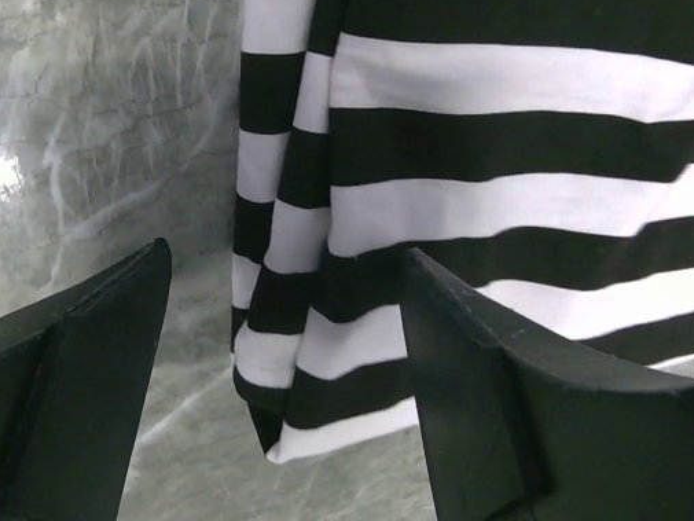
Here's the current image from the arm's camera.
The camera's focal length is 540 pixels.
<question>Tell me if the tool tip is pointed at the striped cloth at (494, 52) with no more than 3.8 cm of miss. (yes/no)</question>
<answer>no</answer>
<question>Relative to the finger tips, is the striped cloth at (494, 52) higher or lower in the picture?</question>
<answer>higher</answer>
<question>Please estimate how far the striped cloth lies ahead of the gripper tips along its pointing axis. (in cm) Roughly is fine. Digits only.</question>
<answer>3</answer>
